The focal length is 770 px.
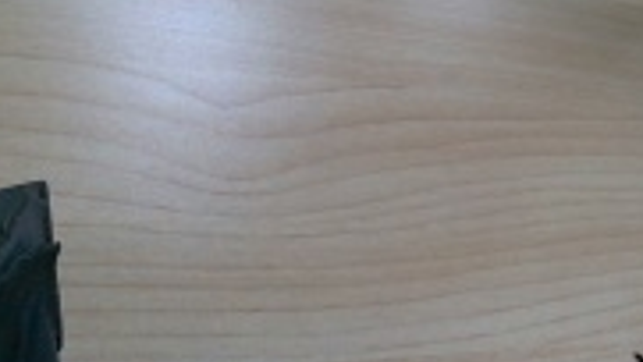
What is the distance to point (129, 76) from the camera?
19.3cm

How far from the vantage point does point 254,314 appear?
154mm

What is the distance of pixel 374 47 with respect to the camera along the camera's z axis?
245 mm

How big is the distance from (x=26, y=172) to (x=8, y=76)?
1.23 inches

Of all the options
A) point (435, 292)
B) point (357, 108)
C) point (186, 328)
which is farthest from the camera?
point (357, 108)

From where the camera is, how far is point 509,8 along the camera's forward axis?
303mm

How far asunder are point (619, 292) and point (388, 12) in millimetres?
120

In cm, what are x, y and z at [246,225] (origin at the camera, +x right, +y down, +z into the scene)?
(-1.7, 1.0, 17.1)

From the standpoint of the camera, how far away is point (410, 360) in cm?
16.0

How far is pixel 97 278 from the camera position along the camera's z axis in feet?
0.481

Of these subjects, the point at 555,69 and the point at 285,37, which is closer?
the point at 285,37

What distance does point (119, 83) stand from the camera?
0.622 ft

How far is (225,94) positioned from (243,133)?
0.048 feet

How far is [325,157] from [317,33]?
0.057m

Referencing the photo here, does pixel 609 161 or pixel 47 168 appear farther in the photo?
pixel 609 161

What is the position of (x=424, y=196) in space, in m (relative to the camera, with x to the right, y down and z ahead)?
(0.026, 0.004, 0.201)

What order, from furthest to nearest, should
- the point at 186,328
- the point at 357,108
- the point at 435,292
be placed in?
the point at 357,108 > the point at 435,292 > the point at 186,328

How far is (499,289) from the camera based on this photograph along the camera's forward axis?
7.32 inches

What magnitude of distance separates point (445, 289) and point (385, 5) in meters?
0.124

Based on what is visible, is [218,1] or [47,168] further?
[218,1]

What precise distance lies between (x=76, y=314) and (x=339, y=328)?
53mm

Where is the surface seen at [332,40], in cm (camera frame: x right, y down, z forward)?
(0.3, -4.3, 24.0)

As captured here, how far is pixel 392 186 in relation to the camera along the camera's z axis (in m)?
0.199
